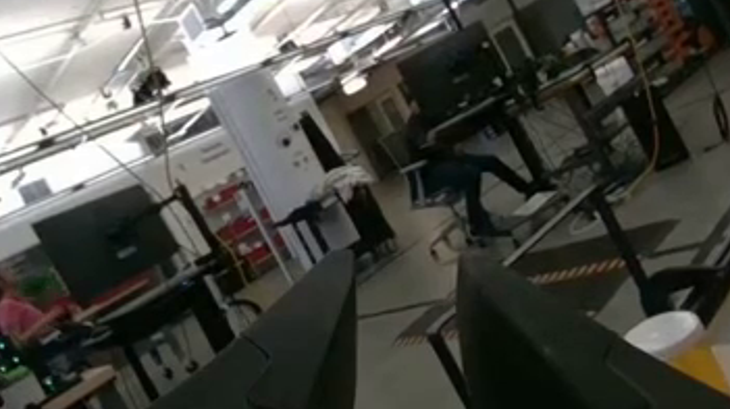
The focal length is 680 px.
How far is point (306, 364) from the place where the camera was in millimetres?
70

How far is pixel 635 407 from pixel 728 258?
746mm

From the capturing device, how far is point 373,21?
426.8 cm

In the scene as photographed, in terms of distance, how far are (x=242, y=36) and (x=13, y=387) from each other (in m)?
2.541

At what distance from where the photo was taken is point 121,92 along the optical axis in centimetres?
428.3

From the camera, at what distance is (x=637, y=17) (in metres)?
2.909

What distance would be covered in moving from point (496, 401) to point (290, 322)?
0.029 metres

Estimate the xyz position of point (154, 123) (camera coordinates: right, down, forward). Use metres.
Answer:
(-1.331, -0.515, 4.199)

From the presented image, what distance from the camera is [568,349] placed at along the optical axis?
73 mm

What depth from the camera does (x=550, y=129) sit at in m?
3.284

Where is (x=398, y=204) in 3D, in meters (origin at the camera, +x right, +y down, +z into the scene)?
(0.211, -0.006, 4.412)

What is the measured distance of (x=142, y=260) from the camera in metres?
2.999

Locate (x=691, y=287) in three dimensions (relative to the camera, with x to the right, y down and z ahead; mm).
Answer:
(345, 87, 728)

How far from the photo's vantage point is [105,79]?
4.264m

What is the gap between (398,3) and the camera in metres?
4.269
